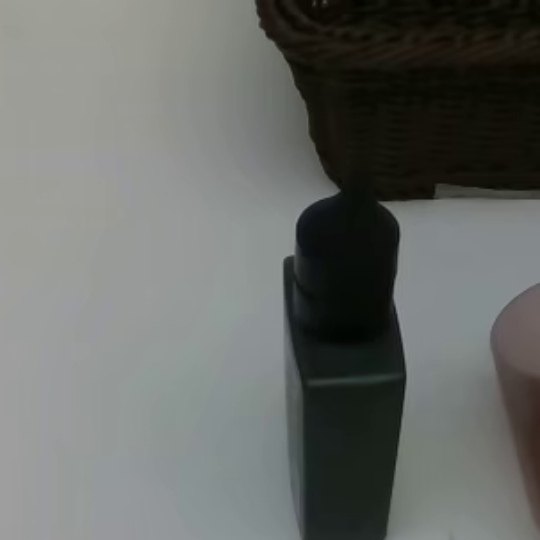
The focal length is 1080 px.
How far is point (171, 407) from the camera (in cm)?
45.9
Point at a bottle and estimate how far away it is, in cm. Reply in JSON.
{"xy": [343, 334], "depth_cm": 32.5}
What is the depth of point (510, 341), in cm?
42.4
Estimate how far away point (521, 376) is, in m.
0.416
